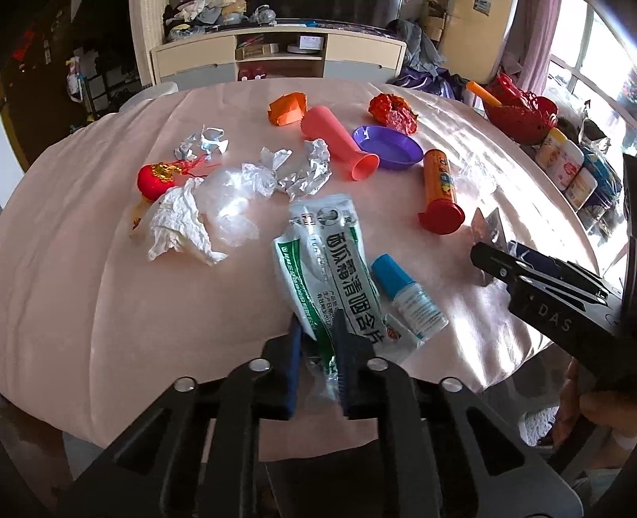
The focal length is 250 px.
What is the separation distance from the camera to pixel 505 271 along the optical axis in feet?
0.42

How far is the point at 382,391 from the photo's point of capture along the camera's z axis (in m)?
0.07

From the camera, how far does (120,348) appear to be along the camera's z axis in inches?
4.05

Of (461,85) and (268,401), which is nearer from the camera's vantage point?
(268,401)

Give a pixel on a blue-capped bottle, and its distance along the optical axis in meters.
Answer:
(410, 295), 0.130 meters

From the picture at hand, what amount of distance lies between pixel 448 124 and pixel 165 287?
436 millimetres

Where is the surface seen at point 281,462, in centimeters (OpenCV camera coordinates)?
(-1.8, 10.0, 8.7)

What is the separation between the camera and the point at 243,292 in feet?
0.45

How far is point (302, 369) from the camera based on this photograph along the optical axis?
0.378ft

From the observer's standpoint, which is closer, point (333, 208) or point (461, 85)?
point (333, 208)

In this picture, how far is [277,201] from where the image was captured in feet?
0.59

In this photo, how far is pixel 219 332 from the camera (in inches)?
4.78

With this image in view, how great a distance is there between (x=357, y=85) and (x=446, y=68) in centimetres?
148.4

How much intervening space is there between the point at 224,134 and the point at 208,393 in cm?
25.4

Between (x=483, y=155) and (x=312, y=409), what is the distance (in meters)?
0.38

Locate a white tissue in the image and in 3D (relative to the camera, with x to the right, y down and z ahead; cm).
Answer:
[179, 223], at (-8.3, -2.0, 12.9)

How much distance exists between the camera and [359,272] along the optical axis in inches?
5.31

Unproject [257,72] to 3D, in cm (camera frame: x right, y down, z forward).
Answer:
(-37.8, -113.3, 116.1)

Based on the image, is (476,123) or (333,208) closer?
(333,208)
